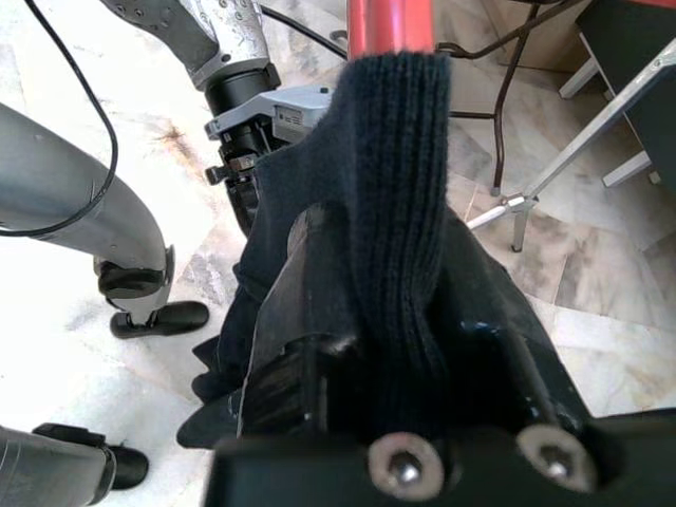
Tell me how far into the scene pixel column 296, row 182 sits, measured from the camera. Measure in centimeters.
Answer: 11.7
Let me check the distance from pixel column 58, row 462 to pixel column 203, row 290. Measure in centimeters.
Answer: 53.5
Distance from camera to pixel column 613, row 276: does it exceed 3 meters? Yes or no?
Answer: No.
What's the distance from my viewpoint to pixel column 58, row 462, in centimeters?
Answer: 40.6
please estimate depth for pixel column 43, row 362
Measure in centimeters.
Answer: 80.4
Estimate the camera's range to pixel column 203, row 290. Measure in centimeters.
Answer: 92.8
